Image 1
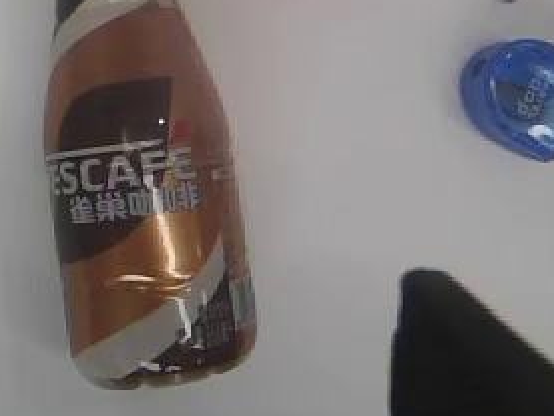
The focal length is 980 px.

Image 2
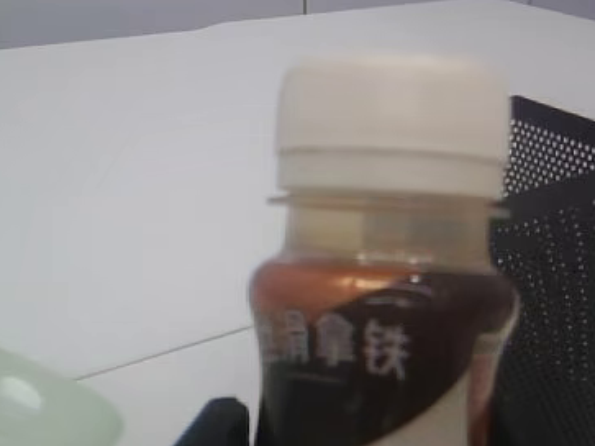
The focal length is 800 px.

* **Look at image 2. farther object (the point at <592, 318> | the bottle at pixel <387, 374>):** The point at <592, 318>.
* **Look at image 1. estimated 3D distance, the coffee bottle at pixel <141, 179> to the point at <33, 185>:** 6.5 centimetres.
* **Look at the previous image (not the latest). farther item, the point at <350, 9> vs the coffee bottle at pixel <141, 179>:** The point at <350, 9>.
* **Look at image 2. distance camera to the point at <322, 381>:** 9.0 centimetres.
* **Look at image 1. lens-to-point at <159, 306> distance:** 28.0 centimetres.
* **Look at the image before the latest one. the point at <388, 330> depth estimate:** 35.8 centimetres.
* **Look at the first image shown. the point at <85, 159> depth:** 27.8 centimetres.
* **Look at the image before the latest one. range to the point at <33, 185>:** 32.5 centimetres.
